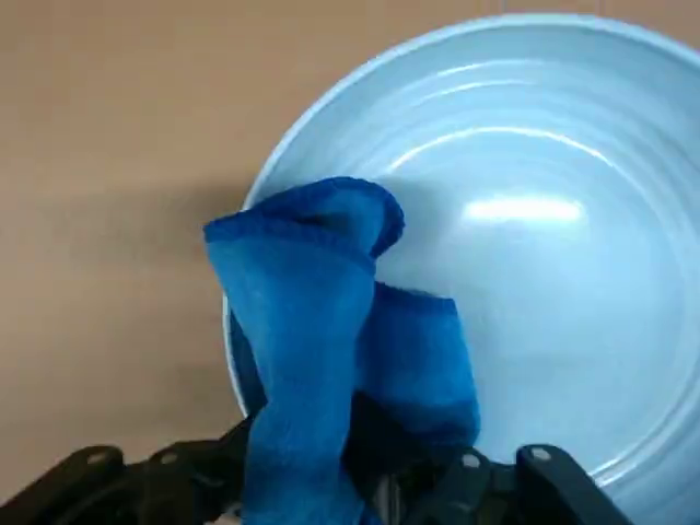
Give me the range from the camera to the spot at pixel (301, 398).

10.6 cm

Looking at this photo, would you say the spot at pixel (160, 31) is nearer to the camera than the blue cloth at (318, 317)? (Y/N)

N

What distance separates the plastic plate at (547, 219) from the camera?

15.4 cm

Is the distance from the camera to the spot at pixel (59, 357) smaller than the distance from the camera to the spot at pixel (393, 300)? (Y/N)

N

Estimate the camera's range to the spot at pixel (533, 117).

14.6 cm

